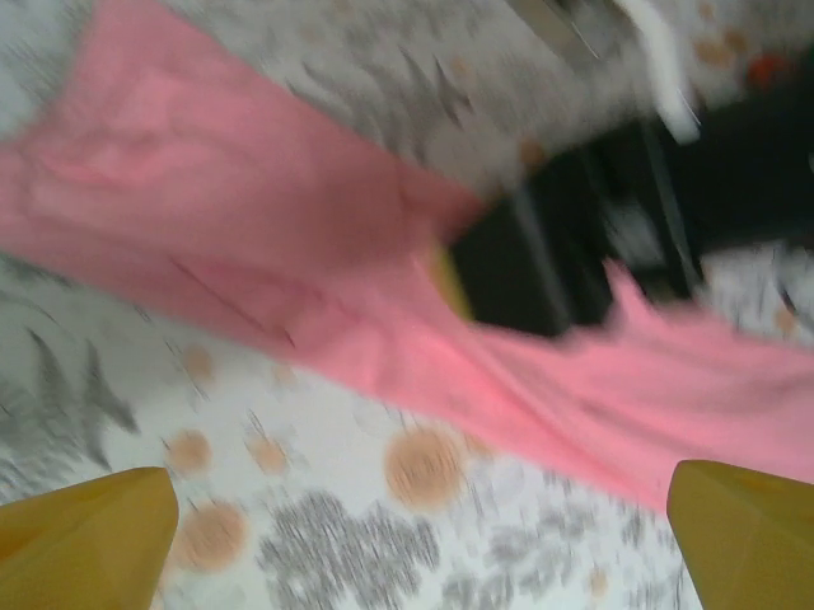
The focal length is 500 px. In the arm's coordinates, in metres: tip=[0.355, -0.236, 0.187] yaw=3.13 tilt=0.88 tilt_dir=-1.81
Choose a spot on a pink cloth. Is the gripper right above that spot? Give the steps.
Pink cloth: pixel (253, 254)
Spot straight below the gripper: (332, 502)
Error right in the image ~ -0.050 m
Error up in the image ~ 0.128 m
Image right, in the arm's axes = (cos(yaw), sin(yaw)) = (cos(3.13), sin(3.13)) = (-1.000, 0.012)
Image up, in the arm's axes = (-sin(yaw), cos(yaw)) = (-0.012, -1.000)
Move = error right * image right + error up * image up = -0.050 * (-1.000, 0.012) + 0.128 * (-0.012, -1.000) = (0.048, -0.129) m
Goal = tip + move = (0.355, -0.236) + (0.048, -0.129) = (0.403, -0.365) m
Length of the move = sqrt(0.048**2 + (-0.129)**2) = 0.138 m
Lined up (within 0.02 m)? 0.138 >= 0.02, so no
